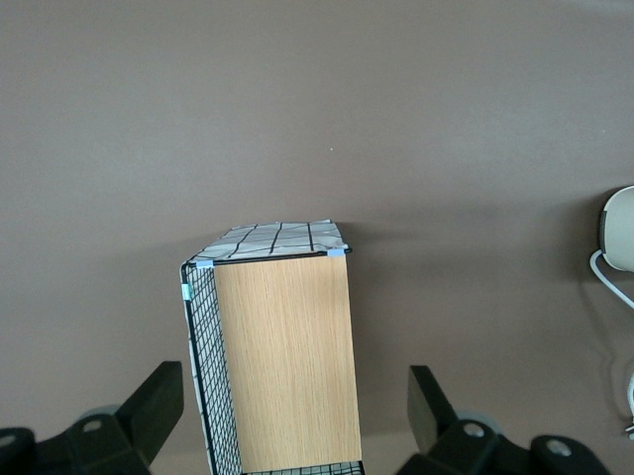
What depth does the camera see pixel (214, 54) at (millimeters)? 538 mm or so.
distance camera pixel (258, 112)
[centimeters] Approximately 55.1 cm.
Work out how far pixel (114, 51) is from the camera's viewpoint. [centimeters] About 53.4 cm from the camera.
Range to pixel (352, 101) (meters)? It's roughly 0.553 m from the lens.
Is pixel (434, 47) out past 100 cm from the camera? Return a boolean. False
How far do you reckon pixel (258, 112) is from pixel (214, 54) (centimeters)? Close to 9.8 cm.
